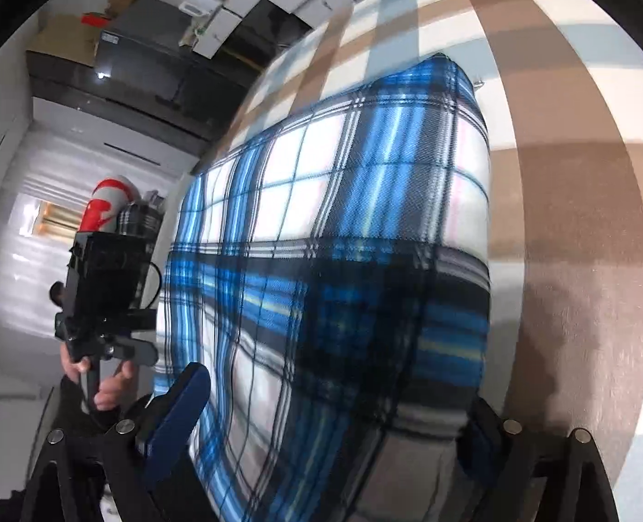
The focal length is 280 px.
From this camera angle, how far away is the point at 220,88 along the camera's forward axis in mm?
1565

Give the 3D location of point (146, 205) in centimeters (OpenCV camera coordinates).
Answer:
(-35.9, -12.2, 50.2)

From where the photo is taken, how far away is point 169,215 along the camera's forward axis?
0.489 metres

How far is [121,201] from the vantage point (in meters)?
0.459

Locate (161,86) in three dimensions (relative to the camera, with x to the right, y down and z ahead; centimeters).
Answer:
(-112.4, -127.6, 151.1)

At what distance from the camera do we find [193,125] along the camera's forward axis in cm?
206.5

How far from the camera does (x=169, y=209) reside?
19.35 inches

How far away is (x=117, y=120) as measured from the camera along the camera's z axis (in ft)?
6.382

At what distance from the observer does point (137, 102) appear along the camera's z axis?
1.740 metres

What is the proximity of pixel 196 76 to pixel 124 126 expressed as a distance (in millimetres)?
1223

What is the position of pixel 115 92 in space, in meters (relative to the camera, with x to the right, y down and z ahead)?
(-1.694, -1.451, 1.583)

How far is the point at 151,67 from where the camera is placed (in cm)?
131.4

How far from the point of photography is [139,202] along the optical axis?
489 mm
